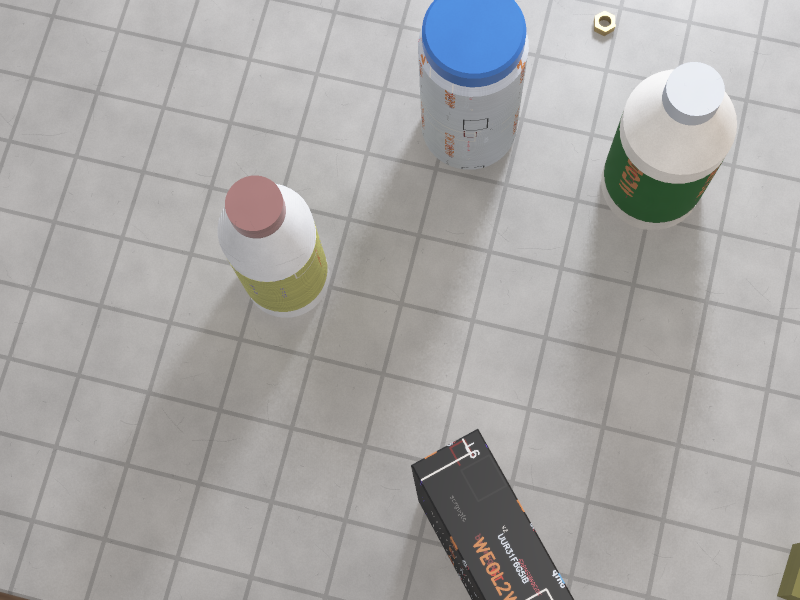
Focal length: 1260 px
The bottle at [668, 146] and the spot at [522, 71] are 0.089 m apart.
In this image, the depth of the jar at [471, 79] is roughly 0.662 m.
The spot at [644, 43] sits 0.811 m from the camera.
The spot at [501, 80] and the nut at [604, 17] differ in depth, and the closer of them is the spot at [501, 80].
Along the camera's viewing axis, the bottle at [668, 146] is 0.672 m out.
The jar at [471, 79] and the nut at [604, 17] are 0.189 m apart.
The distance of the spot at [534, 73] from the spot at [633, 212] is about 0.118 m.
The camera is separated from the spot at [522, 71] by 0.685 m.
